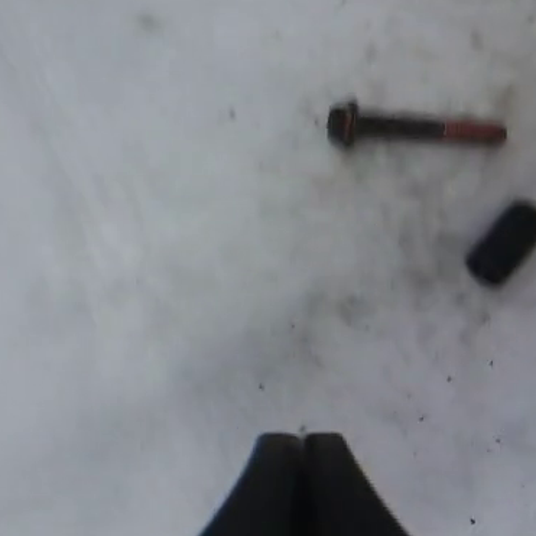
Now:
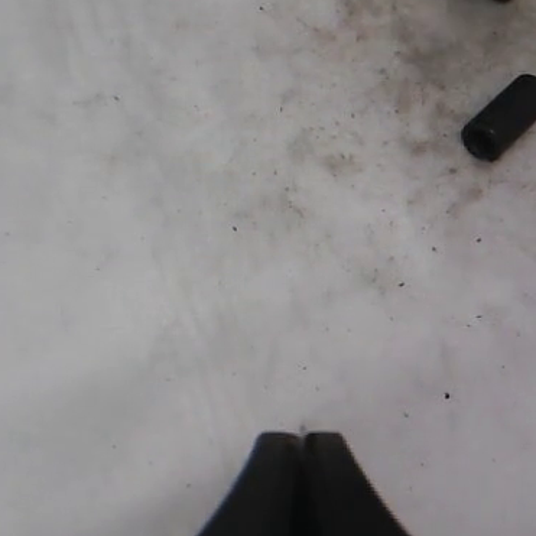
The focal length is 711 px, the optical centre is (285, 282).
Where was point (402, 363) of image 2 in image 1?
[429, 495]
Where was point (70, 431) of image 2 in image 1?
out of view
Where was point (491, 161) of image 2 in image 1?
[496, 283]
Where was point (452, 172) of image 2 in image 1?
[460, 299]
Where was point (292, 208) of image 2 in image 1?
[315, 360]
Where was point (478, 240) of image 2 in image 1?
[491, 364]
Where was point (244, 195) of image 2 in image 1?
[271, 354]
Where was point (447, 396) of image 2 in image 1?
[472, 520]
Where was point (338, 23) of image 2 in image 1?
[339, 165]
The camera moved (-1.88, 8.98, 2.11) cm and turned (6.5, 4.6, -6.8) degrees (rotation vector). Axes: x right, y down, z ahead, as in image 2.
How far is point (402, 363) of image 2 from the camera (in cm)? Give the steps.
In image 1: (429, 495)
Lens distortion: small
Without the rotation = (429, 495) rotated by (-6.5, -4.6, 6.8) degrees = (344, 596)
Disparity in y = 596 - 363 = 233 px
Pixels from centre = 596 - 282 = 314 px
Depth = (focal length * move down - pixels from centre * move ahead) / disparity = (711 * 8.98 - 314 * 2.11) / 233 = (6384.78 - 662.54) / 233 = 5722.24 / 233 = 24.6 cm
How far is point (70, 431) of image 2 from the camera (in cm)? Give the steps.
In image 1: out of view, so can't triangulate
Depth ~ 22.4 cm
